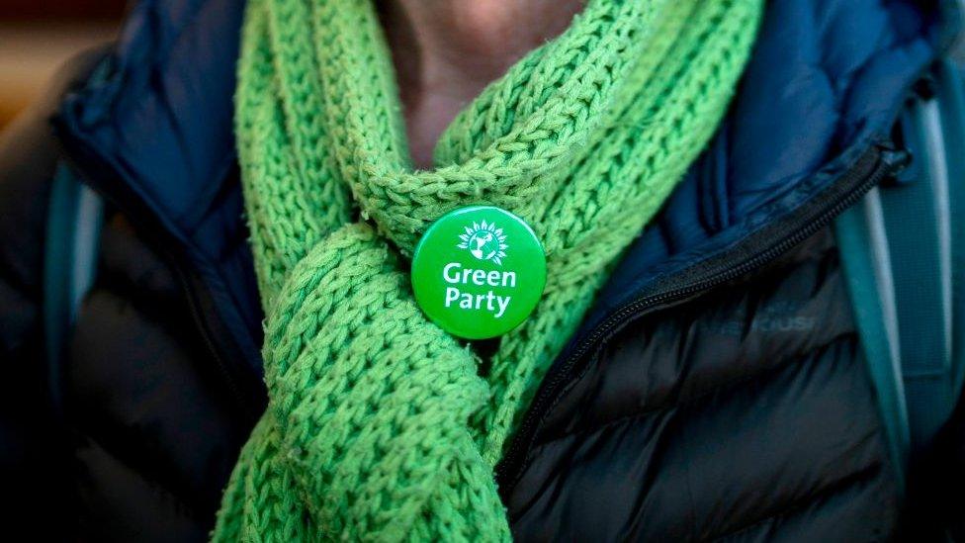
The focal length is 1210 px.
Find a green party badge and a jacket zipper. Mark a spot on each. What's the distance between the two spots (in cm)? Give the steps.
Green party badge: pixel (479, 272), depth ≈ 36.2 cm
Jacket zipper: pixel (692, 288), depth ≈ 34.9 cm
Offset in the image plane ≈ 6.2 cm
Depth offset = 36.2 − 34.9 = 1.3 cm
Distance = √(offset in the image plane² + depth offset²) = √(6.2² + 1.3²) = 6.3 cm
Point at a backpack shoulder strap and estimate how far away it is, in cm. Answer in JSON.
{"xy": [67, 262], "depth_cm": 40.9}
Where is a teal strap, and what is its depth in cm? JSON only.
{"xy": [876, 316], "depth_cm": 35.9}
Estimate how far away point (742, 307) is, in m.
0.36
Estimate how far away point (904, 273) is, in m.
0.36
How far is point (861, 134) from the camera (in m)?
0.35
